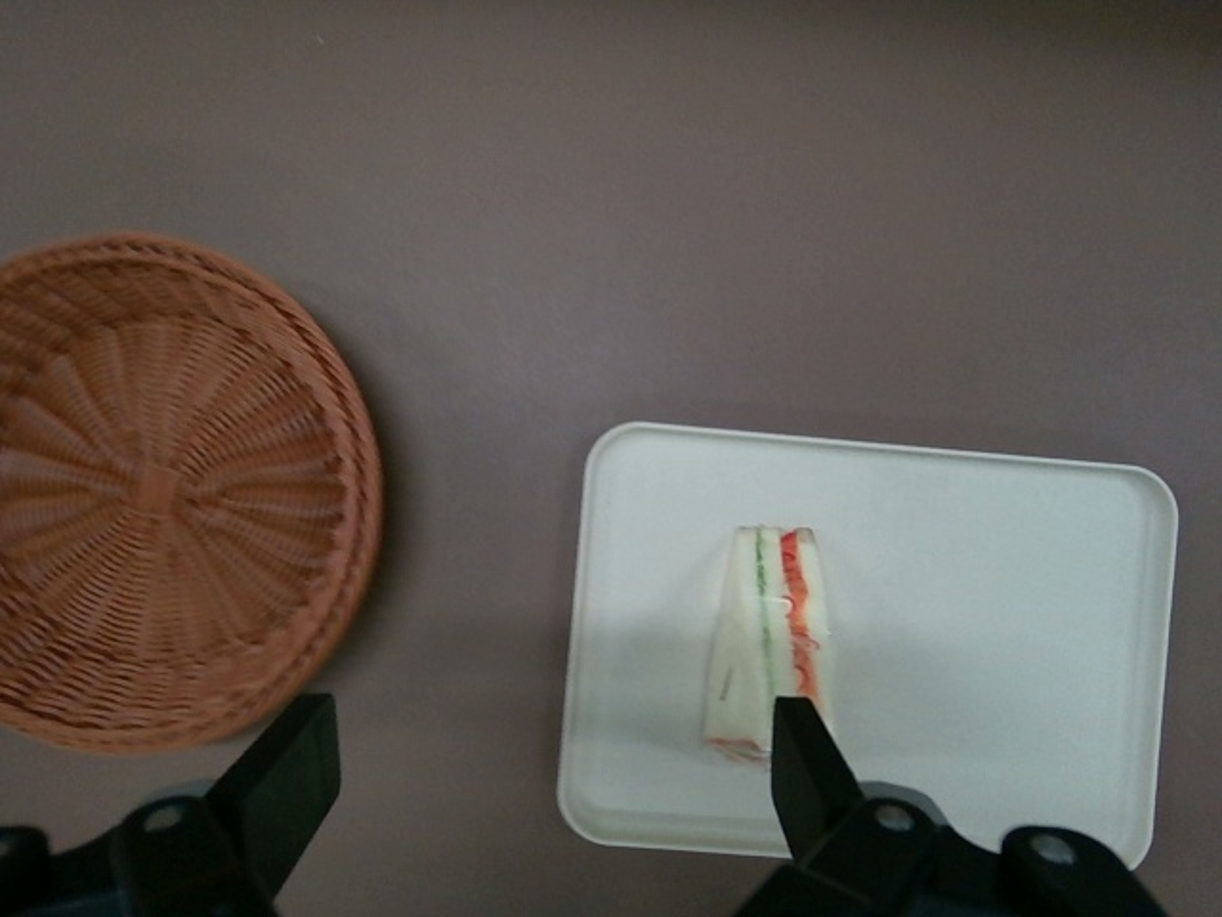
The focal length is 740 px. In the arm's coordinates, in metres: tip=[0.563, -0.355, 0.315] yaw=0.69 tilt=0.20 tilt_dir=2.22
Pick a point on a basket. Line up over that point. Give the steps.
Basket: pixel (193, 469)
Going straight down, the gripper lands at: (591, 567)
Offset right in the image: about -0.242 m
Offset up in the image: about 0.064 m
Image right, in the arm's axes = (cos(yaw), sin(yaw)) = (cos(0.69), sin(0.69)) = (0.771, 0.637)
Image up, in the arm's axes = (-sin(yaw), cos(yaw)) = (-0.637, 0.771)
Move = offset right * image right + offset up * image up = -0.242 * (0.771, 0.637) + 0.064 * (-0.637, 0.771) = (-0.227, -0.105) m
Goal = tip + move = (0.563, -0.355) + (-0.227, -0.105) = (0.336, -0.460) m
Length of the move = sqrt((-0.227)^2 + (-0.105)^2) = 0.250 m
Lined up before the move (within 0.02 m)? 0.250 >= 0.02, so no
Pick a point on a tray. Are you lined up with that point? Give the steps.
Tray: pixel (999, 583)
Going straight down, the gripper lands at: (591, 567)
Offset right in the image: about 0.261 m
Offset up in the image: about -0.014 m
Image right, in the arm's axes = (cos(yaw), sin(yaw)) = (cos(0.69), sin(0.69)) = (0.771, 0.637)
Image up, in the arm's axes = (-sin(yaw), cos(yaw)) = (-0.637, 0.771)
Move = offset right * image right + offset up * image up = 0.261 * (0.771, 0.637) + (-0.014) * (-0.637, 0.771) = (0.210, 0.155) m
Goal = tip + move = (0.563, -0.355) + (0.210, 0.155) = (0.773, -0.200) m
Length of the move = sqrt(0.210^2 + 0.155^2) = 0.261 m
Lined up (within 0.02 m)? 0.261 >= 0.02, so no
